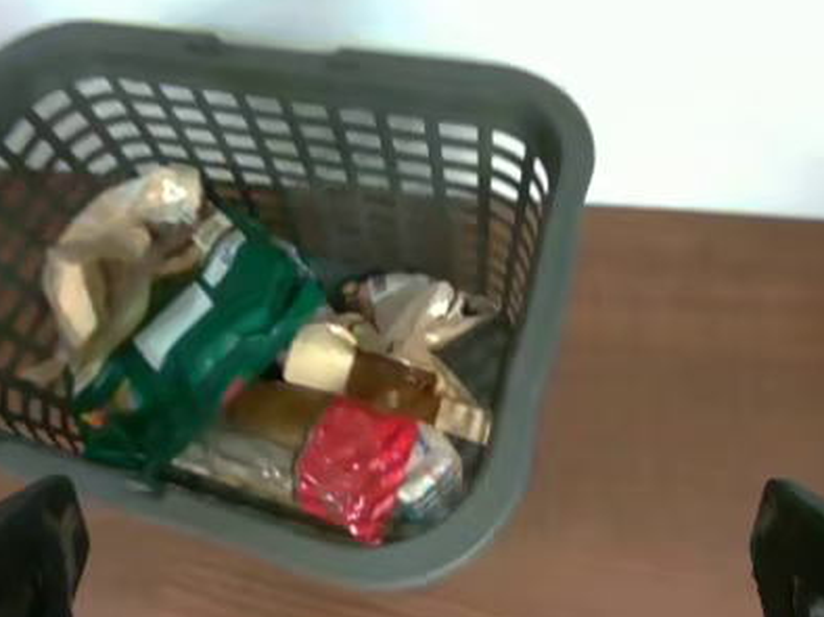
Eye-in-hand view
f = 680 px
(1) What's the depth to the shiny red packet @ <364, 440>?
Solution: It's 47.4 centimetres away.
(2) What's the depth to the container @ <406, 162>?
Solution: It's 49.8 centimetres away.
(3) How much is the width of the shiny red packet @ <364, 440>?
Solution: Just about 7.2 centimetres.
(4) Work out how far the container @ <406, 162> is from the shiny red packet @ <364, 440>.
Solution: Around 20.1 centimetres.
